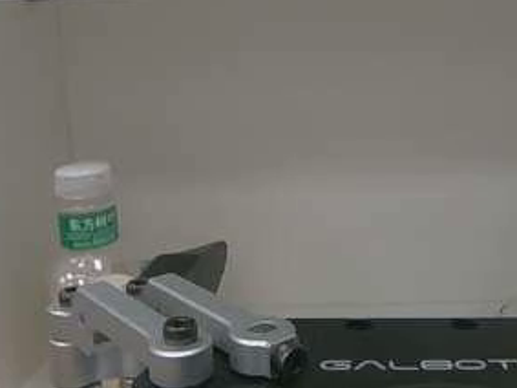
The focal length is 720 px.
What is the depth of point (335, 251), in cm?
74.0
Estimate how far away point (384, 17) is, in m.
0.704
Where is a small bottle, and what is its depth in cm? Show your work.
Pixel: (86, 226)
Edges: (58, 230), (118, 233)
Apparent size = sqrt((118 - 58)**2 + (233 - 230)**2) = 60 px
Physical size ~ 4.2 cm
Depth = focal length * physical size / apparent size = 720 * 4.2 / 60 = 50.4 cm
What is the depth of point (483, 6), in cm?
70.0
